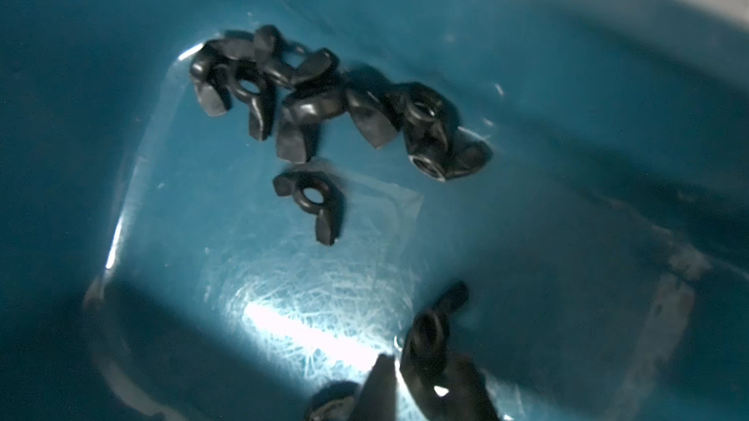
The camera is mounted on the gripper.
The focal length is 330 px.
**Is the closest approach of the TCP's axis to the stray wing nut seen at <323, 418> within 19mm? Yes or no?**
no

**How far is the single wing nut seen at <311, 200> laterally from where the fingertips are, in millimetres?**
Maybe 37mm to the left.

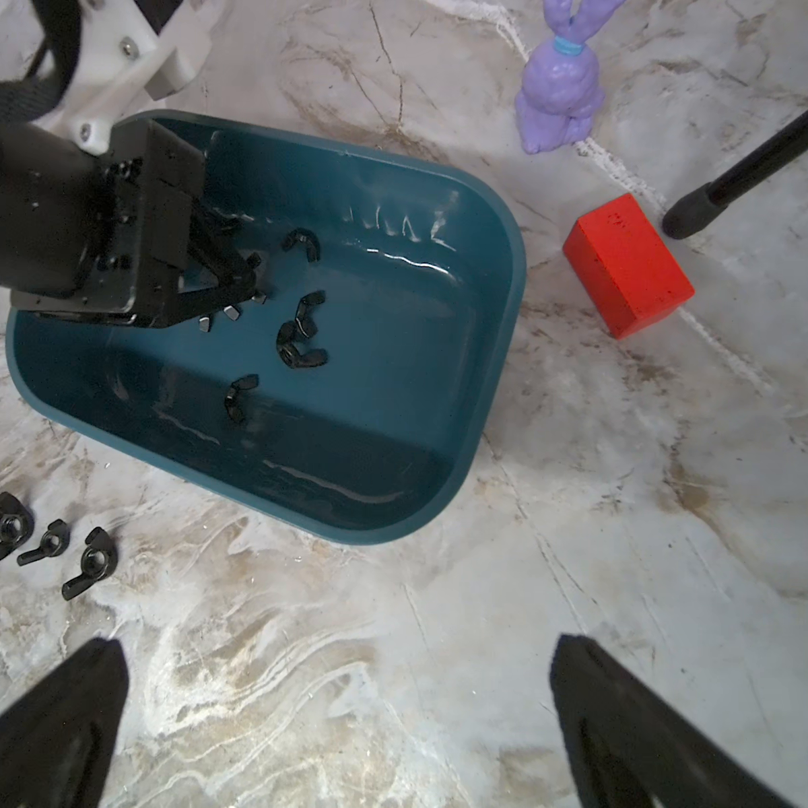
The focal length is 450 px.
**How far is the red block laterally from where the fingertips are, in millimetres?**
Maybe 137mm to the right.

